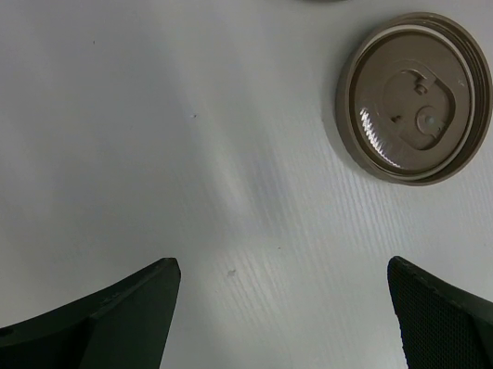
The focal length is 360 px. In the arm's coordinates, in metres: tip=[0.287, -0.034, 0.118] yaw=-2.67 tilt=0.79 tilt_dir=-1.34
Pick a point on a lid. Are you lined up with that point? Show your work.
Lid: at (414, 92)
Spot straight below the gripper: (247, 233)
Gap right in the picture ≈ 0.121 m
Gap up in the picture ≈ 0.099 m
Picture right, in the arm's axes = (cos(yaw), sin(yaw)) = (cos(-2.67), sin(-2.67)) = (-0.891, -0.454)
Picture up, in the arm's axes = (-sin(yaw), cos(yaw)) = (0.454, -0.891)
Move = gap right × picture right + gap up × picture up = 0.121 × (-0.891, -0.454) + 0.099 × (0.454, -0.891) = (-0.063, -0.143) m
Target = tip + move = (0.287, -0.034) + (-0.063, -0.143) = (0.224, -0.177) m
Length of the move = √((-0.063)² + (-0.143)²) = 0.156 m
Lined up (within 0.02 m)? 0.156 ≥ 0.02, so no
